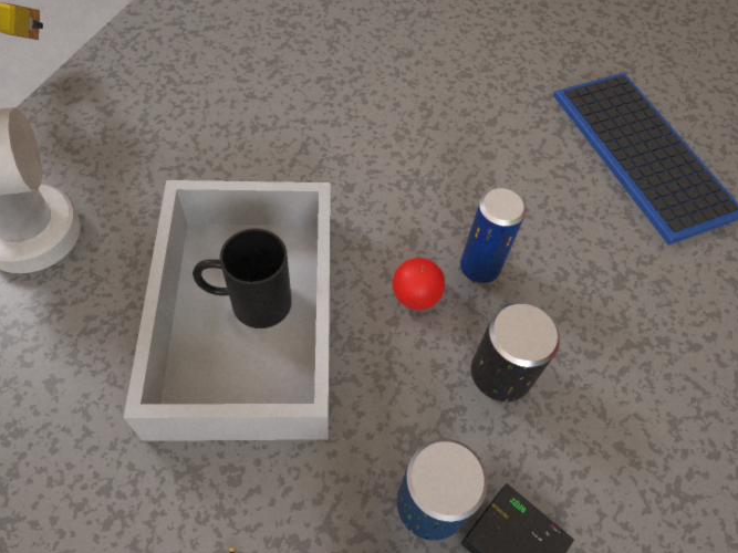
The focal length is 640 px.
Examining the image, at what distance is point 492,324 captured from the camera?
0.67 m

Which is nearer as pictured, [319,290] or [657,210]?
[319,290]

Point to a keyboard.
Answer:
(648, 158)

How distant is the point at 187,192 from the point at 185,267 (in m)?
0.09

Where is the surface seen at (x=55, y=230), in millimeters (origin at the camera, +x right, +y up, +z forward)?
(-383, 56, 784)

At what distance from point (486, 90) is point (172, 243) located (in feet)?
1.79

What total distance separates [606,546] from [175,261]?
22.65 inches

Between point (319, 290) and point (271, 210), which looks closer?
point (319, 290)

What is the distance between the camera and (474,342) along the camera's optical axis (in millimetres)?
774

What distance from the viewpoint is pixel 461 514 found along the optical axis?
1.851 feet

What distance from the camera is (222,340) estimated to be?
75.5 cm

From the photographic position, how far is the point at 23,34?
81.2cm

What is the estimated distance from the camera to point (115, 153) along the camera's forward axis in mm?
898

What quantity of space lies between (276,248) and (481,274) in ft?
0.84

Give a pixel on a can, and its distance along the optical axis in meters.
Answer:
[440,489], 0.574 meters

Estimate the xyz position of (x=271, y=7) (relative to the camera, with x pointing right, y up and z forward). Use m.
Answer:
(-0.165, 0.455, 1.081)

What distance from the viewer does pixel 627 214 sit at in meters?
0.89

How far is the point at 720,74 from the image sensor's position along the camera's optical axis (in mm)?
1053
